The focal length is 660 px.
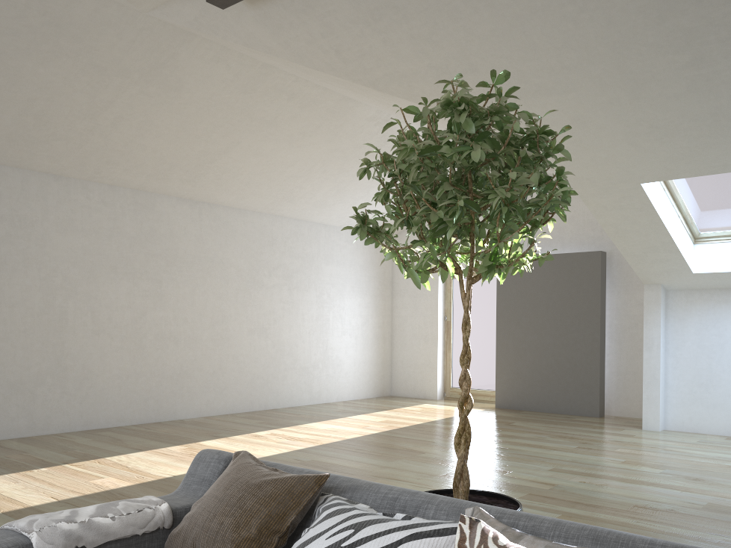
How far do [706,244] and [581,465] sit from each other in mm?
3110

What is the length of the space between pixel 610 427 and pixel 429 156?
672 cm

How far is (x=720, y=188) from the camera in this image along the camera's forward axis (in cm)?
626

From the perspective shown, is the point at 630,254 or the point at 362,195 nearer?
the point at 630,254

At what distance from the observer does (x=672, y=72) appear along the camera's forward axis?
4.61 metres

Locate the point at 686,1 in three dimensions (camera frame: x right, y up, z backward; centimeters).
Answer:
(195, 165, -407)

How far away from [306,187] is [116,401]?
3635 mm

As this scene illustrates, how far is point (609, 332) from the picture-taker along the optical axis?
351 inches

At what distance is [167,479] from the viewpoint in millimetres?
5014

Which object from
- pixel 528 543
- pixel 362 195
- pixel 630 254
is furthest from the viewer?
pixel 362 195

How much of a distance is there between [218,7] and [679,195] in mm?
4568

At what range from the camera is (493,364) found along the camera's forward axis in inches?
406

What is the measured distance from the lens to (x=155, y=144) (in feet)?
24.1

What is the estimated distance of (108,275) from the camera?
7.76 m

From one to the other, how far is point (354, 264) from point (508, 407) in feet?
11.1

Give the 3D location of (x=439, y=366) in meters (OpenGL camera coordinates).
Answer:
(1.21, -1.52, -10.82)

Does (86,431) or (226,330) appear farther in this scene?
(226,330)

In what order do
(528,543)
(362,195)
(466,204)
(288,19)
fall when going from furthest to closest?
(362,195) → (288,19) → (466,204) → (528,543)

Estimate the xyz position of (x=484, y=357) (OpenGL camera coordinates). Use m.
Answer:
(1.91, -1.33, -10.45)

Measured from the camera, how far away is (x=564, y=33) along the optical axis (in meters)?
4.57

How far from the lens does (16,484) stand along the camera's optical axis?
192 inches

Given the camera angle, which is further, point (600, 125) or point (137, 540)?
point (600, 125)

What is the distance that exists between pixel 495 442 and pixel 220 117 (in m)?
4.44
